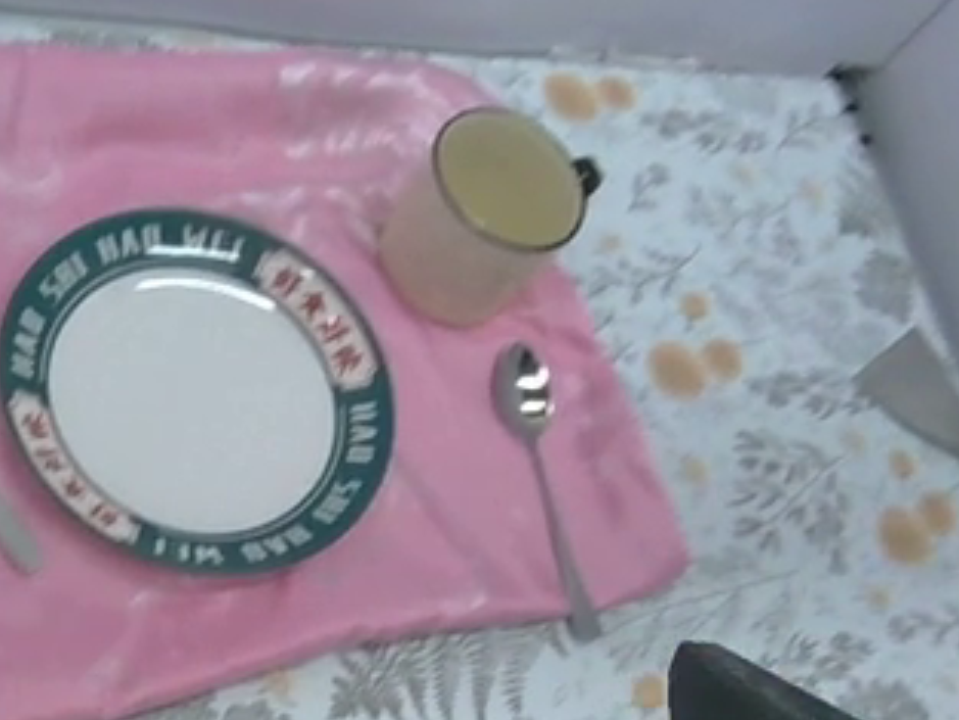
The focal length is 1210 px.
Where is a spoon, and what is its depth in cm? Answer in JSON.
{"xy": [522, 387], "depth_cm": 66.5}
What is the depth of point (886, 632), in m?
0.721
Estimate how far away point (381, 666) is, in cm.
59.4
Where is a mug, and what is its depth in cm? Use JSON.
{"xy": [494, 203], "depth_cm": 61.4}
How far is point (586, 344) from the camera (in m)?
0.694
